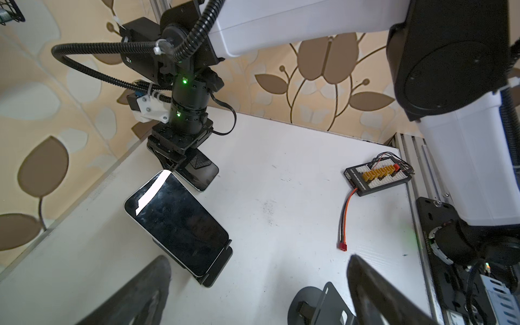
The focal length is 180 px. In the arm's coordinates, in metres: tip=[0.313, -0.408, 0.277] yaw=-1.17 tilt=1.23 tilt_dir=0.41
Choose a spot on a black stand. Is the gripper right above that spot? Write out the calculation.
Black stand: pixel (222, 265)
Going straight down, the gripper lands at: (261, 318)
Gap right in the image ≈ -0.068 m
Gap up in the image ≈ 0.068 m
Image right, in the arm's axes = (cos(yaw), sin(yaw)) = (cos(-1.17), sin(-1.17)) = (0.390, -0.921)
Image up, in the arm's axes = (-sin(yaw), cos(yaw)) = (0.921, 0.390)
Move = gap right · image right + gap up · image up = -0.068 · (0.390, -0.921) + 0.068 · (0.921, 0.390) = (0.036, 0.089) m
New position = tip + move = (0.313, -0.408) + (0.036, 0.089) = (0.349, -0.319) m
Distance to move = √(0.036² + 0.089²) = 0.096 m
Lined up (within 0.02 m)? 0.096 ≥ 0.02, so no
